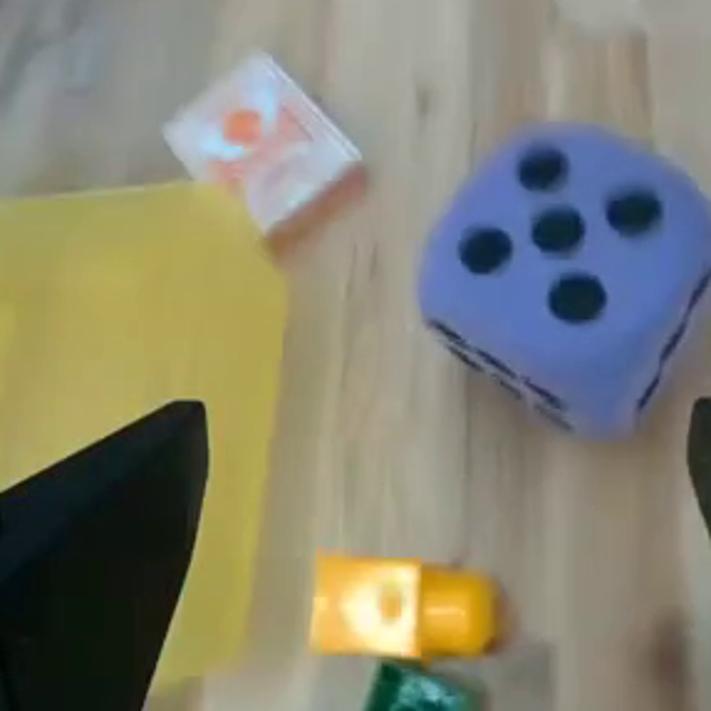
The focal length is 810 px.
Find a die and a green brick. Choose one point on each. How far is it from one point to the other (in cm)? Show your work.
Die: at (575, 248), depth ≈ 24.4 cm
Green brick: at (400, 699), depth ≈ 26.1 cm
Difference in the image plane ≈ 15.5 cm
Depth difference = 26.1 - 24.4 = 1.7 cm
Distance = √(difference in the image plane² + depth difference²) = √(15.5² + 1.7²) = 15.6 cm
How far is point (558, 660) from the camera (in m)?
0.27
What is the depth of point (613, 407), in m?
0.25
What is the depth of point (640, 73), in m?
0.35
